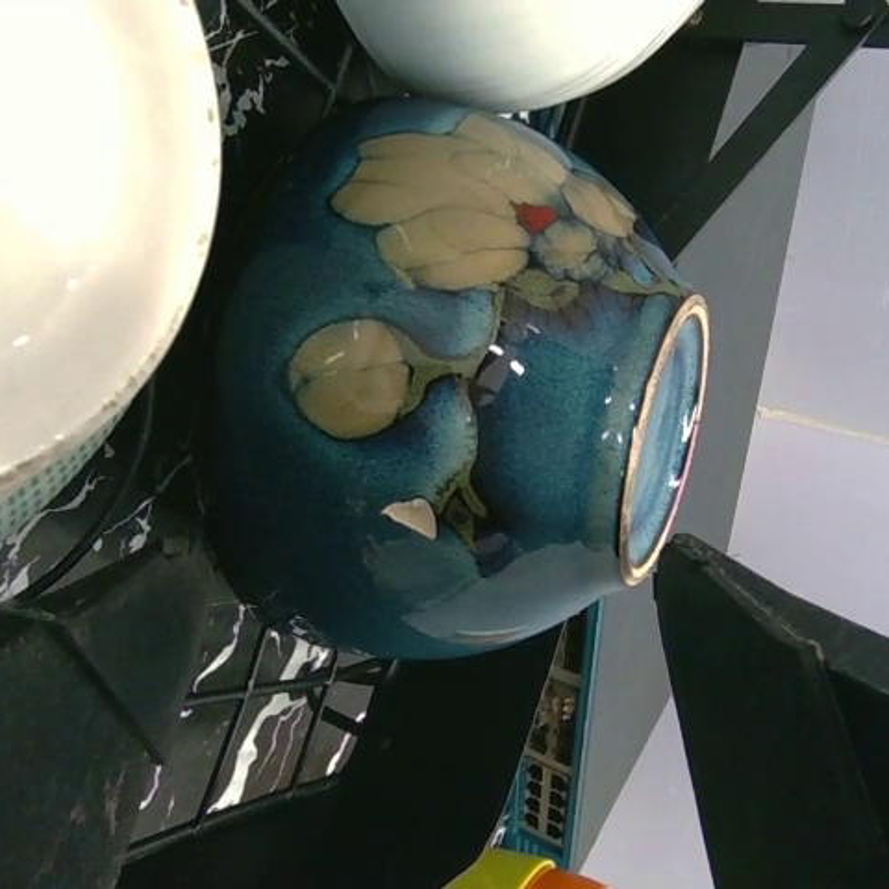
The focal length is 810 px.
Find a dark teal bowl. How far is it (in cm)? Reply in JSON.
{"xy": [462, 347], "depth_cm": 12.4}
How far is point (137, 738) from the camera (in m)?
0.116
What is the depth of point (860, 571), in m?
0.663
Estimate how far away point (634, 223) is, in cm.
15.2
